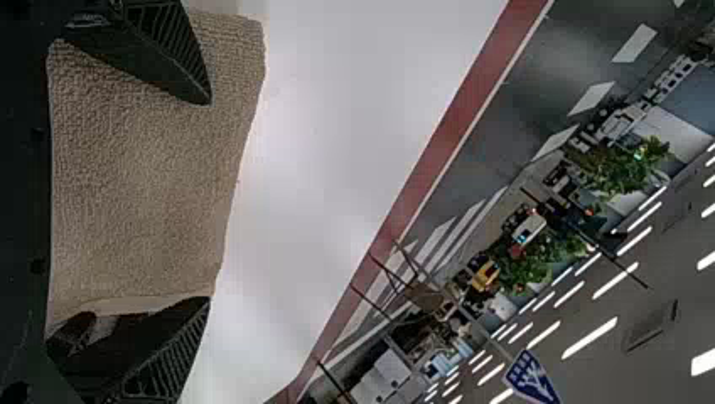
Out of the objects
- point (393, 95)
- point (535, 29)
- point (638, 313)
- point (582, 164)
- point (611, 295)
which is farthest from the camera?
point (582, 164)

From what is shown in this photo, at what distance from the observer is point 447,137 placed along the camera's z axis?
9.641 ft

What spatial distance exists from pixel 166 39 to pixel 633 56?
775.1 centimetres

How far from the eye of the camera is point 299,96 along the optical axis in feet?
0.86

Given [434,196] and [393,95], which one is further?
[434,196]

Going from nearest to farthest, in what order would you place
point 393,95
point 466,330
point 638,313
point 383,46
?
point 383,46, point 393,95, point 638,313, point 466,330

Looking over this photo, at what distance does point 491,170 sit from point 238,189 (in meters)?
4.65

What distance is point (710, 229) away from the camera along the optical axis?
5.65 metres

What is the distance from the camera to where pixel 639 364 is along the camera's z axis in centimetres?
411.5

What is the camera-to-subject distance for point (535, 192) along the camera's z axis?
6.54m

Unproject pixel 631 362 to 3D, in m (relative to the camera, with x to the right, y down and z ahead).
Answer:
(3.248, 1.931, 4.287)

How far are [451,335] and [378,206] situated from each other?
10.04 meters

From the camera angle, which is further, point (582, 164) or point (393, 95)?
point (582, 164)

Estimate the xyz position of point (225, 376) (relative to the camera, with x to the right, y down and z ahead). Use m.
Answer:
(-0.206, 0.274, 0.565)

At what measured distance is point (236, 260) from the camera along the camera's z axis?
0.35 m

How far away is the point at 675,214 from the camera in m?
7.69

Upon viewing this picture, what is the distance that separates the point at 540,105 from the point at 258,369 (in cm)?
435.2

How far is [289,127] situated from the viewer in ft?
0.91

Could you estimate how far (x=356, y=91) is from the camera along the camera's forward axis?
0.30m

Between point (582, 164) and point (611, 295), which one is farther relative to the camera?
point (582, 164)

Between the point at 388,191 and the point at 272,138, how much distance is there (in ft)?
0.84

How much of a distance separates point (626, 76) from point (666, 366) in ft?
17.86

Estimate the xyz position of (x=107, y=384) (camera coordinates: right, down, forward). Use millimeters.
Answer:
(-110, 81, 158)
